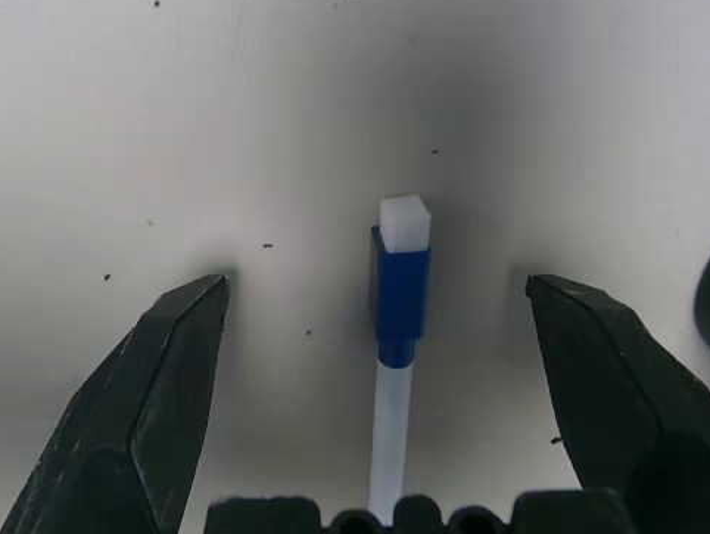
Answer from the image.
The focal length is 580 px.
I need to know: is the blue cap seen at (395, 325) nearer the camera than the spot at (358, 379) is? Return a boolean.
True
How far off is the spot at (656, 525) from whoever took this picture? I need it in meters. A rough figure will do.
0.09 m.
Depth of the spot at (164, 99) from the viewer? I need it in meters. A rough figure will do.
It's about 0.11 m away.
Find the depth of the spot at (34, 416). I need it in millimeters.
Around 152 mm.
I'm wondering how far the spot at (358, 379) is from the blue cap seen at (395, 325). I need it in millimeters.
roughly 29 mm
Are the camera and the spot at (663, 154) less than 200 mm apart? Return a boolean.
True
